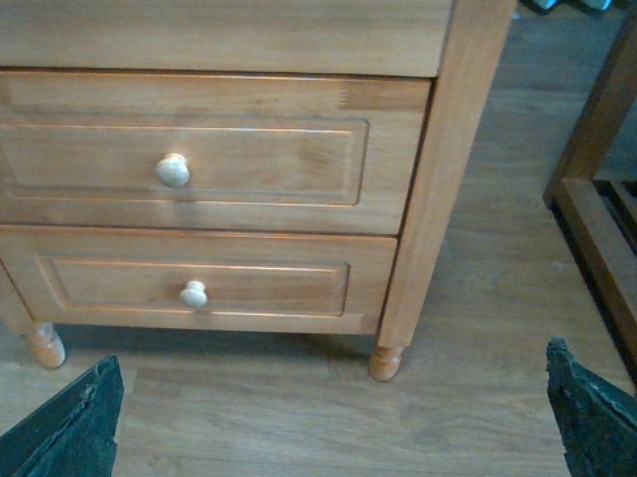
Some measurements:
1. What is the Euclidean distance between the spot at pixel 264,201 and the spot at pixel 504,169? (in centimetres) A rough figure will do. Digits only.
67
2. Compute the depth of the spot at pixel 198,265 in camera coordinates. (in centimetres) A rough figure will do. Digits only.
48
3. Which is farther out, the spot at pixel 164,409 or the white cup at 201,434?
Not visible
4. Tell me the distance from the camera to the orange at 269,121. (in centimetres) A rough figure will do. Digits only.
Orange not visible
